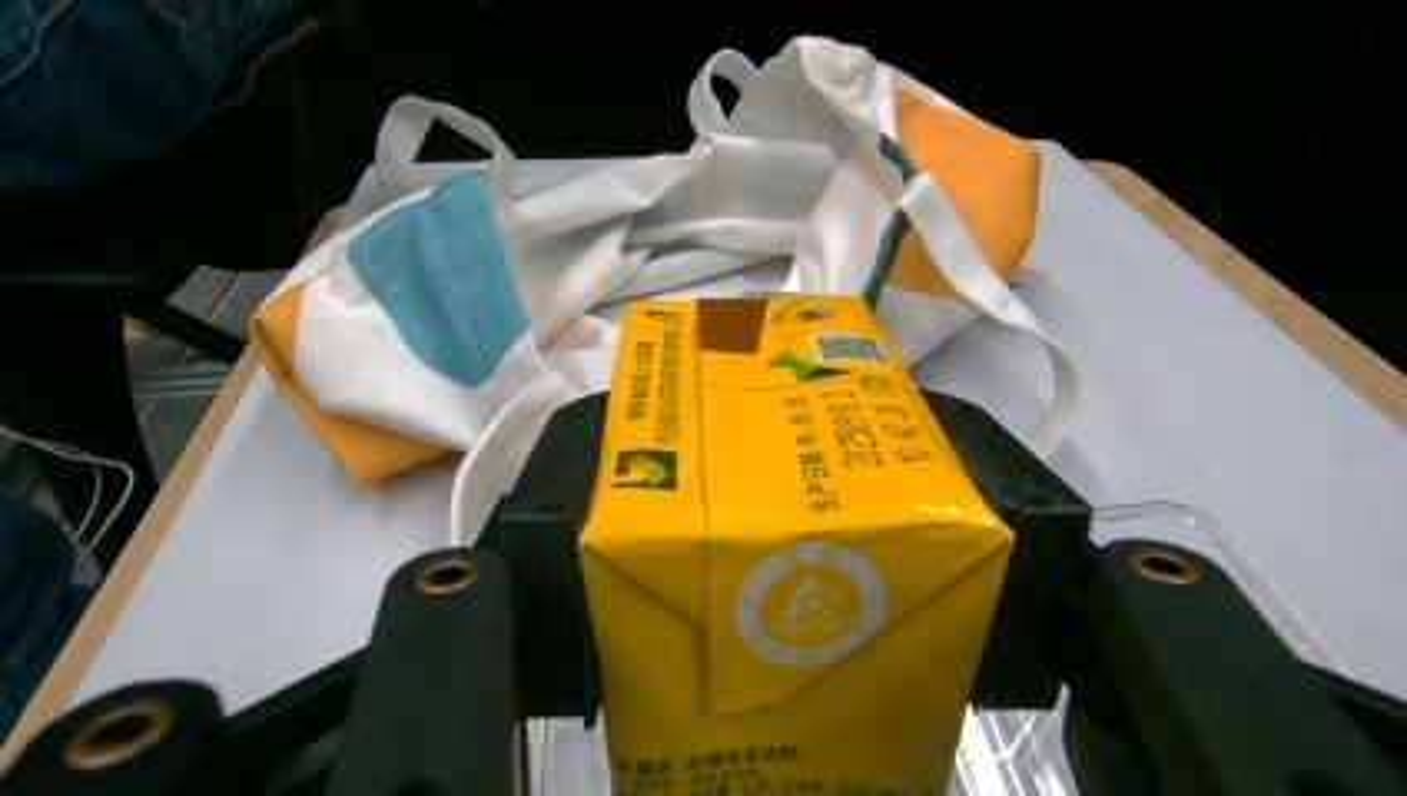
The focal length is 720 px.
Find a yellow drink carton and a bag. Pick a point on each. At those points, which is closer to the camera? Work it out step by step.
Yellow drink carton: pixel (798, 538), depth ≈ 6.5 cm
Bag: pixel (847, 190), depth ≈ 33.6 cm
Comparison: 6.5 < 33.6
Closer to the camera: yellow drink carton
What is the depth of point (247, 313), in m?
1.493
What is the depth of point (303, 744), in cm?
6.2
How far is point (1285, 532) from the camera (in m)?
0.270
